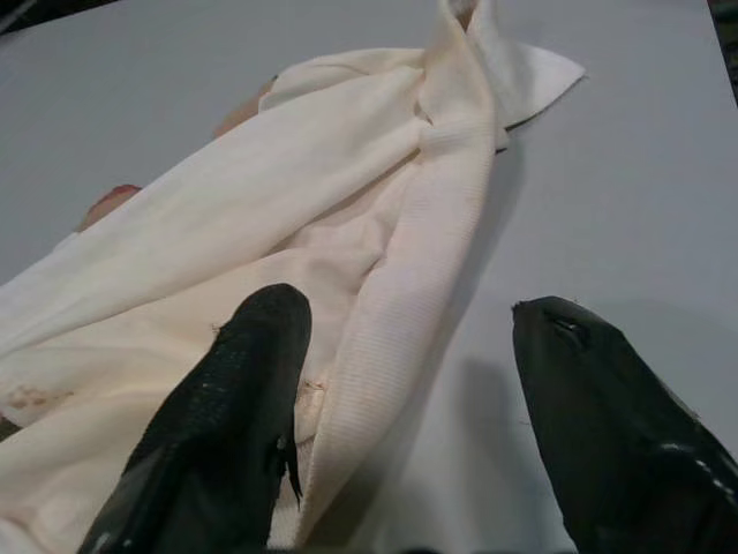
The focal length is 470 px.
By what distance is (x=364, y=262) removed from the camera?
157 mm

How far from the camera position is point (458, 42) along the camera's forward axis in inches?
7.21

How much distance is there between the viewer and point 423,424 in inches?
5.15

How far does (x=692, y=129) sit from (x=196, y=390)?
182mm

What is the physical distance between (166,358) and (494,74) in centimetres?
15.8

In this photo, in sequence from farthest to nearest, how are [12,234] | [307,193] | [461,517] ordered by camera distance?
[12,234] → [307,193] → [461,517]

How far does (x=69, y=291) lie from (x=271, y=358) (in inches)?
5.90

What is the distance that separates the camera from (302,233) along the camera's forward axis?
0.563 ft

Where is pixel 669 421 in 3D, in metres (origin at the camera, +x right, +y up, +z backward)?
(0.039, -0.018, -0.061)

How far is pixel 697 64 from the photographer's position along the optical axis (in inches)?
7.11

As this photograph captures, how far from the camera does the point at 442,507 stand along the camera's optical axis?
0.119m

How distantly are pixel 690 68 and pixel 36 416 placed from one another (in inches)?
10.24

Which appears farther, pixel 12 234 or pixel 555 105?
pixel 12 234

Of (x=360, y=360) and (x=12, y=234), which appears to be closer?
(x=360, y=360)

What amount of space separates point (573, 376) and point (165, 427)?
0.060 m

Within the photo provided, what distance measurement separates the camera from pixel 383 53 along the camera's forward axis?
0.722 feet

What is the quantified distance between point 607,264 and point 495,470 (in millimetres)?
71

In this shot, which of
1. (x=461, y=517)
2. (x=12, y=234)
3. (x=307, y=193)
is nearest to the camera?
(x=461, y=517)

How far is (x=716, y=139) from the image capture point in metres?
0.157

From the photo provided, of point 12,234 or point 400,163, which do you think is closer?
point 400,163

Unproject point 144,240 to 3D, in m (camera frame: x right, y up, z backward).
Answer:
(-0.090, 0.017, -0.184)

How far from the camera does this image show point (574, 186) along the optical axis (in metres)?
0.163

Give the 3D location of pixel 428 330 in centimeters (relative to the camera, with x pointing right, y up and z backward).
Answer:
(1.6, -1.4, -13.7)
